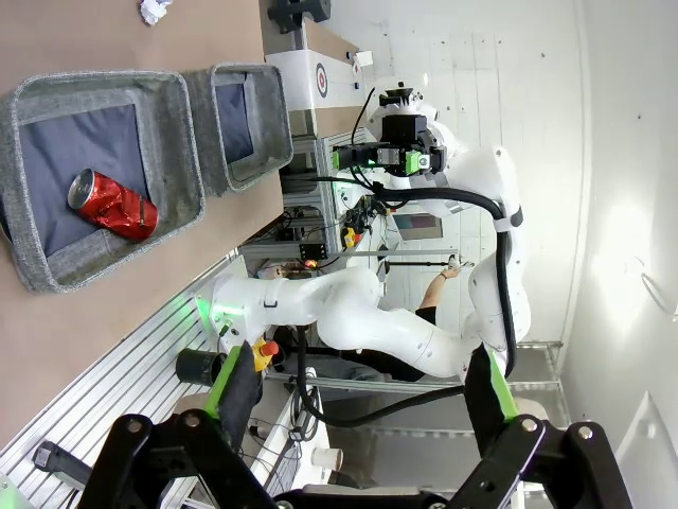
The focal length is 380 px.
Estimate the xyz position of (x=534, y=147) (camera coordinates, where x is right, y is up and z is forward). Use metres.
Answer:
(1.522, 0.862, 2.533)

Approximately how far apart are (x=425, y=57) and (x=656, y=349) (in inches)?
97.73

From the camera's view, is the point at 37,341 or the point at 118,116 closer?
the point at 37,341

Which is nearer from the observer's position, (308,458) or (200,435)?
(200,435)

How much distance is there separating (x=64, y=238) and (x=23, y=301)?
9.9 centimetres

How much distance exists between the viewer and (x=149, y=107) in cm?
51.4

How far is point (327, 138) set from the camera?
1700mm

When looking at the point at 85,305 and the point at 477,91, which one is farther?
the point at 477,91

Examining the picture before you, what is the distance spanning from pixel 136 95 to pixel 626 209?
8.909 feet

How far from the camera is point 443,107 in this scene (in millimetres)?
2586

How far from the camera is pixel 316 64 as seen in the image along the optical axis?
5.093 ft

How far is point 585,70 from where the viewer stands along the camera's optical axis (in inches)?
86.93

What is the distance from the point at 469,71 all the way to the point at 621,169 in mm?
1285

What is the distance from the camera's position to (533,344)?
10.169 ft

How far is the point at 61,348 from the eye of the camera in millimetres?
403

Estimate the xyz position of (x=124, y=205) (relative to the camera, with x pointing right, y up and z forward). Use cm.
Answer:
(-27.5, 7.6, 45.5)

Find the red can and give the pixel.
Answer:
(111,204)

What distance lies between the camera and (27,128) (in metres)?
0.325
